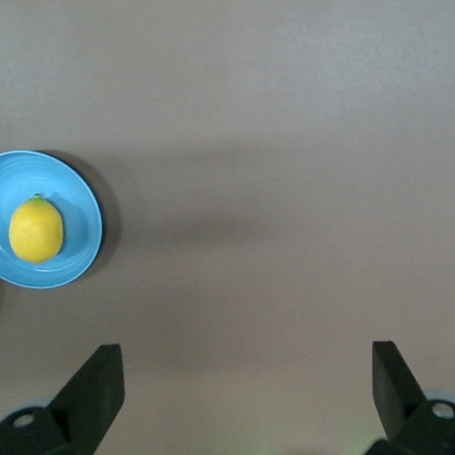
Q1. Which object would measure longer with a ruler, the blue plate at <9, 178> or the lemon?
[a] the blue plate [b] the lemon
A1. a

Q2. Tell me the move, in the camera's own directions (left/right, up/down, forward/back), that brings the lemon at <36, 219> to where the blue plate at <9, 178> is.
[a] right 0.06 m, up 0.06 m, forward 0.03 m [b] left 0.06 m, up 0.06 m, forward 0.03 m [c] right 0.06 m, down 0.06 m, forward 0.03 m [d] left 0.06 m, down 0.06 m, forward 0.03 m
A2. b

